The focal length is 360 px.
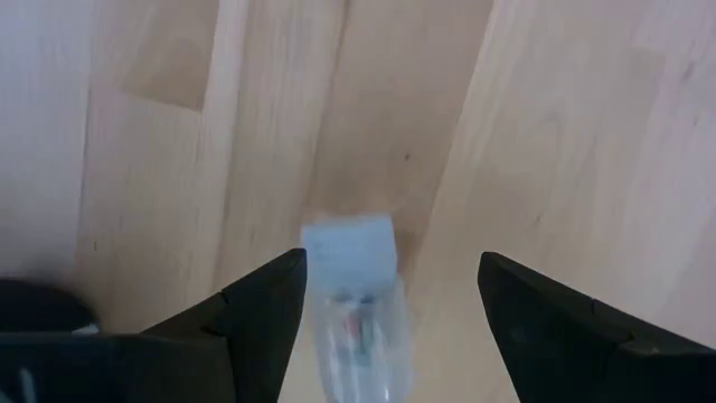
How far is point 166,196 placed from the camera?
14.1 centimetres

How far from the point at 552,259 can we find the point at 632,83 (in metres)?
0.065

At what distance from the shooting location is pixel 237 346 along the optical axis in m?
0.063

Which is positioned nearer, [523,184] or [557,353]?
[557,353]

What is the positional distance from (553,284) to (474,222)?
0.056 metres

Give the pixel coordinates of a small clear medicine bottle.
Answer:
[351,300]

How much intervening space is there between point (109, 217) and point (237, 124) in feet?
0.222

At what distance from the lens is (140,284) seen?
0.151 metres

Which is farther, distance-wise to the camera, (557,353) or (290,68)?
(290,68)

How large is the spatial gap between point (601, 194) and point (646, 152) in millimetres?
19

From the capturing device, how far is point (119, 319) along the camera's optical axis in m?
0.155

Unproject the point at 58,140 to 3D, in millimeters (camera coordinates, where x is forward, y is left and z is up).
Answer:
(141, 119, 25)

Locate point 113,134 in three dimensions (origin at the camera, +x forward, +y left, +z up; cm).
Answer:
(13.8, 9.6, 2.7)

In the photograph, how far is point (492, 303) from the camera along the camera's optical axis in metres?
0.095

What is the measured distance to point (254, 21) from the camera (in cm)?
12.5

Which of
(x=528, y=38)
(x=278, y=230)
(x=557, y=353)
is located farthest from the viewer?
(x=278, y=230)

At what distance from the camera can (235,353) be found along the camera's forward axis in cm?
6.2

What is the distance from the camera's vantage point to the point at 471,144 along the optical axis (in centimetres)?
12.7
